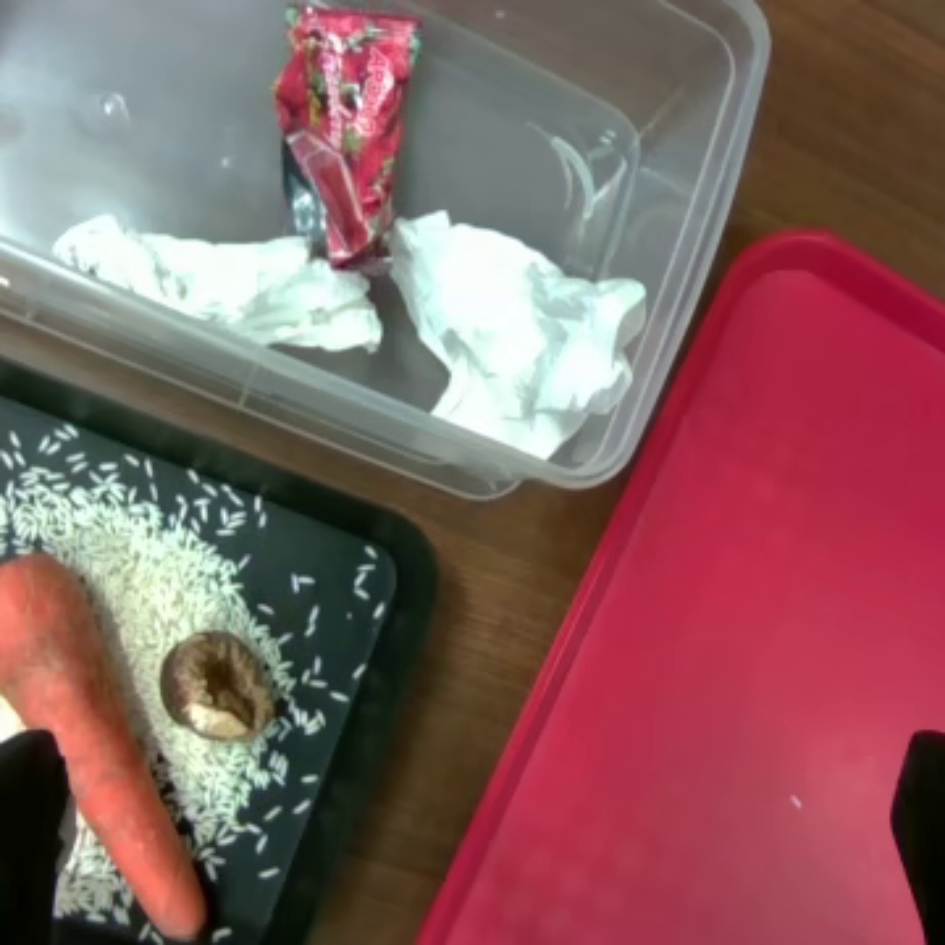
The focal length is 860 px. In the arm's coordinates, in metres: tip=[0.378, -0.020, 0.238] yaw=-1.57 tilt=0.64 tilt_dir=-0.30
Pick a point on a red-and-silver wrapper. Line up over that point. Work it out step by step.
Red-and-silver wrapper: at (339, 90)
Going straight down, the gripper lands at: (347, 649)
Offset right in the picture ~ -0.013 m
Offset up in the picture ~ 0.224 m
Picture right, in the arm's axes = (cos(yaw), sin(yaw)) = (cos(-1.57), sin(-1.57)) = (0.001, -1.000)
Picture up, in the arm's axes = (-sin(yaw), cos(yaw)) = (1.000, 0.001)
Move = offset right * picture right + offset up * picture up = -0.013 * (0.001, -1.000) + 0.224 * (1.000, 0.001) = (0.224, 0.013) m
Target = tip + move = (0.378, -0.020) + (0.224, 0.013) = (0.602, -0.007) m
Distance to move = sqrt(0.224**2 + 0.013**2) = 0.224 m
Lined up before moving (within 0.02 m)? 0.224 >= 0.02, so no
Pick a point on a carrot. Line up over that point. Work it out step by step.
Carrot: at (24, 607)
Going straight down, the gripper lands at: (347, 649)
Offset right in the picture ~ -0.108 m
Offset up in the picture ~ 0.015 m
Picture right, in the arm's axes = (cos(yaw), sin(yaw)) = (cos(-1.57), sin(-1.57)) = (0.001, -1.000)
Picture up, in the arm's axes = (-sin(yaw), cos(yaw)) = (1.000, 0.001)
Move = offset right * picture right + offset up * picture up = -0.108 * (0.001, -1.000) + 0.015 * (1.000, 0.001) = (0.015, 0.108) m
Target = tip + move = (0.378, -0.020) + (0.015, 0.108) = (0.393, 0.088) m
Distance to move = sqrt(0.015**2 + 0.108**2) = 0.109 m
Lined up before moving (within 0.02 m)? 0.109 >= 0.02, so no
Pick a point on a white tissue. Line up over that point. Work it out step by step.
White tissue: at (526, 329)
Going straight down, the gripper lands at: (347, 649)
Offset right in the picture ~ 0.056 m
Offset up in the picture ~ 0.118 m
Picture right, in the arm's axes = (cos(yaw), sin(yaw)) = (cos(-1.57), sin(-1.57)) = (0.001, -1.000)
Picture up, in the arm's axes = (-sin(yaw), cos(yaw)) = (1.000, 0.001)
Move = offset right * picture right + offset up * picture up = 0.056 * (0.001, -1.000) + 0.118 * (1.000, 0.001) = (0.118, -0.056) m
Target = tip + move = (0.378, -0.020) + (0.118, -0.056) = (0.496, -0.076) m
Distance to move = sqrt(0.118**2 + (-0.056)**2) = 0.131 m
Lined up before moving (within 0.02 m)? 0.131 >= 0.02, so no
